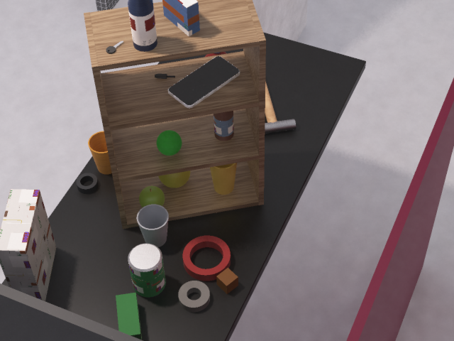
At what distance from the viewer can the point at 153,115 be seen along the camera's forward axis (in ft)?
6.11

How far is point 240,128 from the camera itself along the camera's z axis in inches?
81.17

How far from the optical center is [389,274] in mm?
1833

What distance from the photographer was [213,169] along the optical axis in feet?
6.84

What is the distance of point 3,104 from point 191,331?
1935 millimetres

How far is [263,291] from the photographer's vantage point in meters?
3.00

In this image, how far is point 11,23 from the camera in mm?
3894

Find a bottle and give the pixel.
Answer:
[223, 126]

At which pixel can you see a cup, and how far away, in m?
(153,224), 2.091 m

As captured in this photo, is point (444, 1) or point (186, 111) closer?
point (186, 111)

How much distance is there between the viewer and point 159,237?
2.04 m

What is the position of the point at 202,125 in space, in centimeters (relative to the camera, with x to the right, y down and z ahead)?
(-5.6, -10.4, 207.2)

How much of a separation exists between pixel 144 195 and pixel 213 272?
0.25 meters

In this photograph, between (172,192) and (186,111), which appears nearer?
(186,111)

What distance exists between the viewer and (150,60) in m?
1.73

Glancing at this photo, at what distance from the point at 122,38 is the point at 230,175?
48.0 centimetres

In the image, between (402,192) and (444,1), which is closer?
(402,192)

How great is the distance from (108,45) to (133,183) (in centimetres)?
51.4

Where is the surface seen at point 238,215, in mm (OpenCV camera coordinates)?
(28, 107, 2131)
